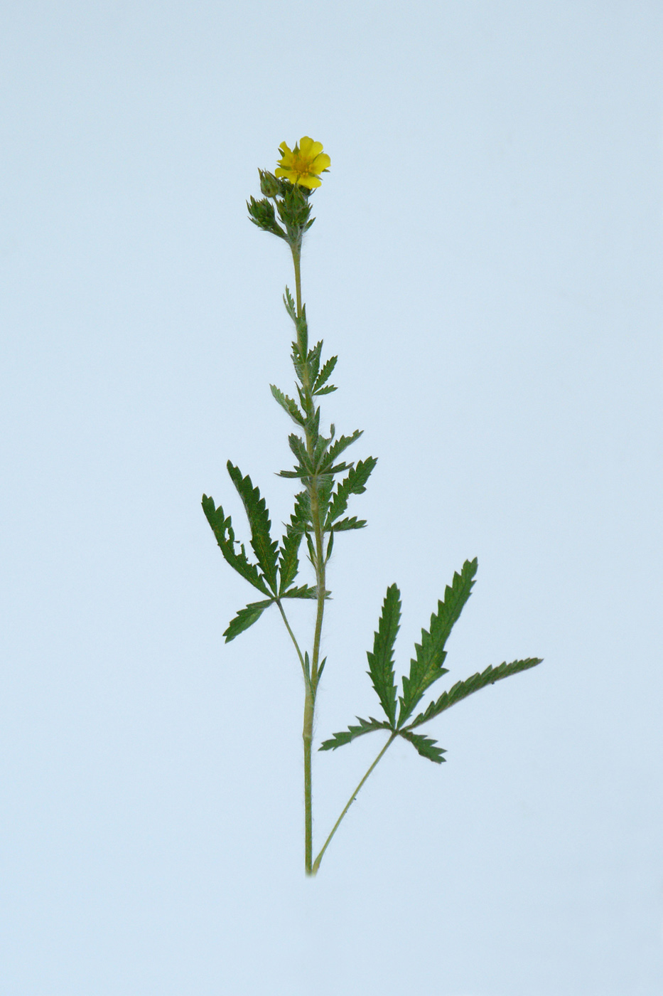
the bud cluster observed depth (inches) ... 13.9
the green leaf @ (436,640) observed depth (inches) ... 14.3
the point at (308,530) observed depth (inches) ... 14.6
